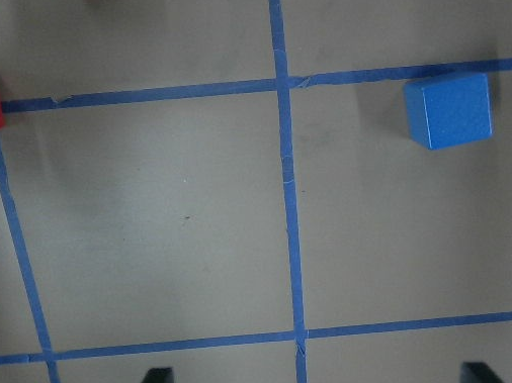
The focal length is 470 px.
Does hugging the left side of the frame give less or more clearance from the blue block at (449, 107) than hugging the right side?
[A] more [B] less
A
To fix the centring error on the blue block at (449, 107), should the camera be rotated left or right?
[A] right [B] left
A
